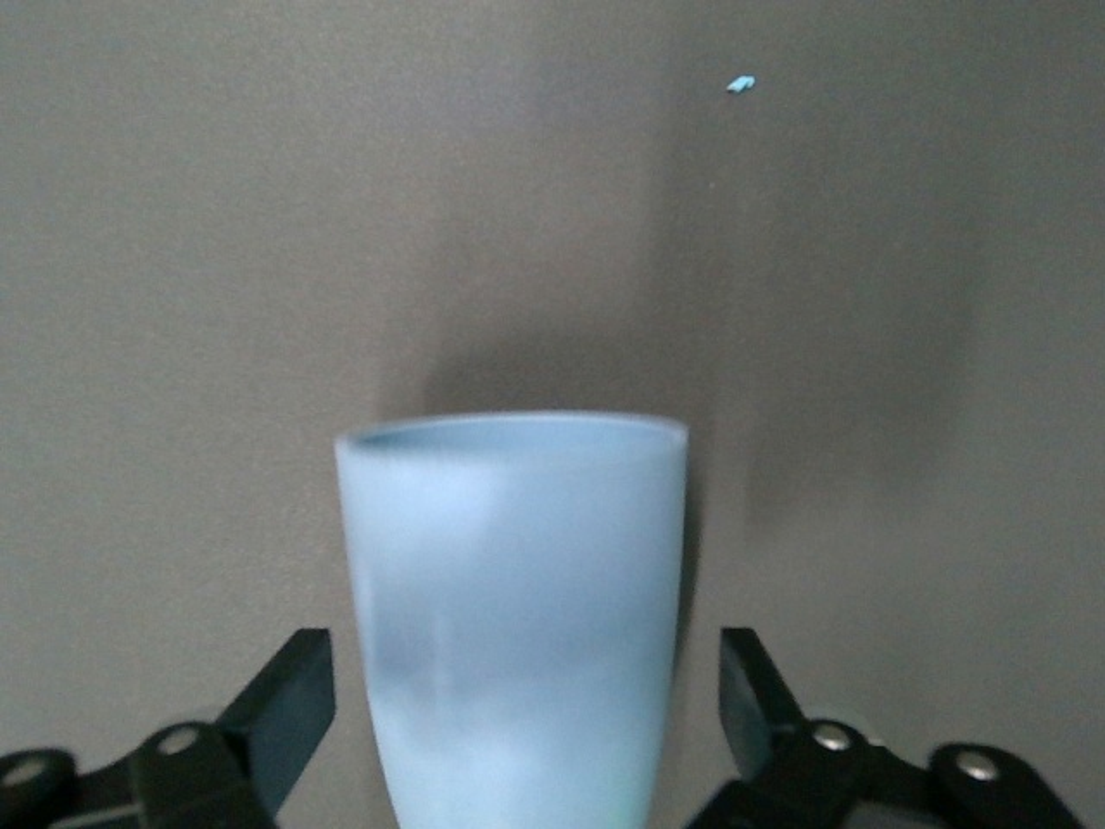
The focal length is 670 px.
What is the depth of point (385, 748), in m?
0.145
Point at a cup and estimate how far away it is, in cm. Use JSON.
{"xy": [515, 536], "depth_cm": 12.5}
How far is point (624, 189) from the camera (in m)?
0.181
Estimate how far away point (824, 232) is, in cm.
18.4
